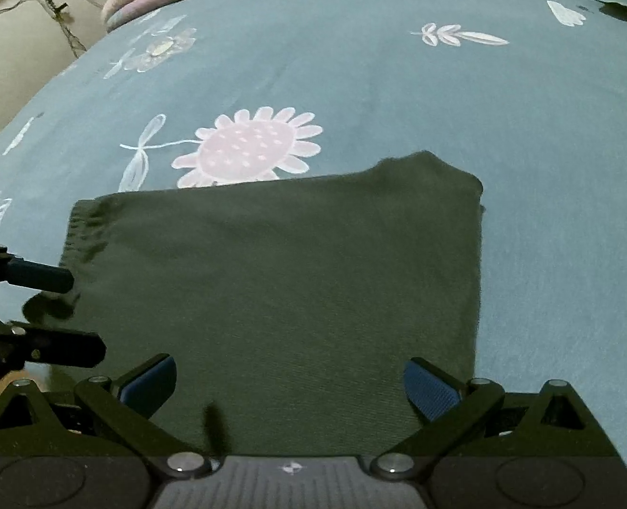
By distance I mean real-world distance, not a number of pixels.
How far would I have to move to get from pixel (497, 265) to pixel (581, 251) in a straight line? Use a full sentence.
The Euclidean distance from pixel (497, 265) to pixel (581, 251) measures 67 mm.

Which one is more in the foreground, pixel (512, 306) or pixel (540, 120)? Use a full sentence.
Of pixel (512, 306) and pixel (540, 120), the camera is closer to pixel (512, 306).

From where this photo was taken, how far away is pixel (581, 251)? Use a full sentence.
From where the picture was taken, pixel (581, 251) is about 187 mm away.

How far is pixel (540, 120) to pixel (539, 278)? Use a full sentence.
Going straight from pixel (540, 120) to pixel (539, 278) covers 167 mm.

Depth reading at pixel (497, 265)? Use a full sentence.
The distance from the camera to pixel (497, 265) comes out to 199 mm.

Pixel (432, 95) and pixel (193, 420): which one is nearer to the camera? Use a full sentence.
Looking at pixel (432, 95) and pixel (193, 420), what sits nearer the lens is pixel (193, 420).

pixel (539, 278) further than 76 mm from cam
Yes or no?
yes

